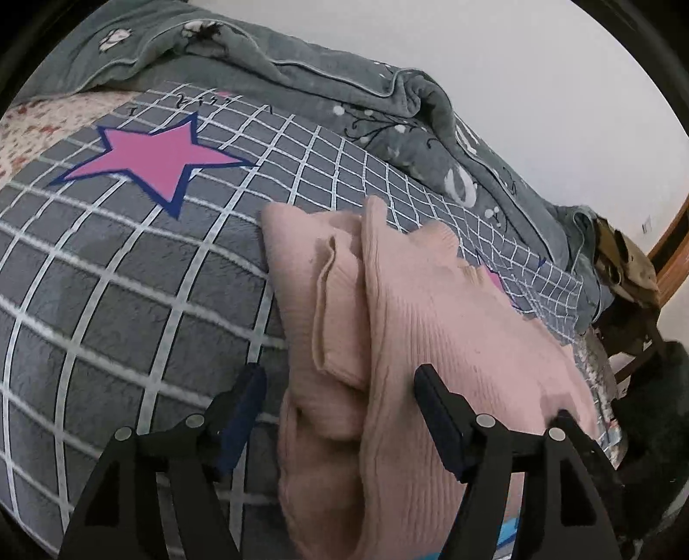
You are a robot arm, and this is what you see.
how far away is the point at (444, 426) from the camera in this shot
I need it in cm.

7.6 cm.

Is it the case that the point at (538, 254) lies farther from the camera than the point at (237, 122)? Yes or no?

Yes.

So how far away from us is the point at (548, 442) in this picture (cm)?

5.5 cm.

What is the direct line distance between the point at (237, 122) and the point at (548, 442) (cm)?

36.5 cm.

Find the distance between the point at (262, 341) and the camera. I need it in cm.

11.7 cm.

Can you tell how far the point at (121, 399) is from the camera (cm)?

6.8 cm.

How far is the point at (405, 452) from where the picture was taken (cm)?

8.6 cm.

